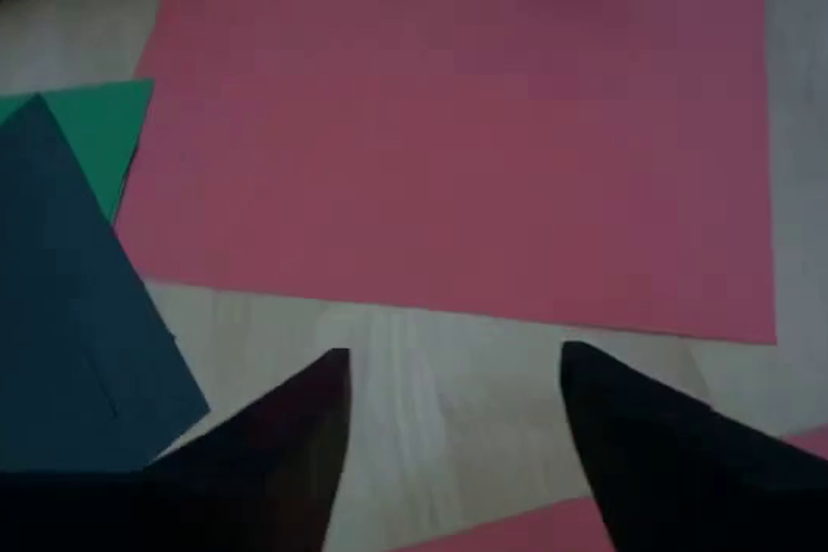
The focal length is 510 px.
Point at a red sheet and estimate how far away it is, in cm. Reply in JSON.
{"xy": [474, 156], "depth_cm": 21.1}
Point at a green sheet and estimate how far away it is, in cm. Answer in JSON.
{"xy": [98, 111], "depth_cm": 27.8}
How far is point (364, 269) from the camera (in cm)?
20.7
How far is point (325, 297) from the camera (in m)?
0.207
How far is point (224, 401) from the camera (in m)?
0.204
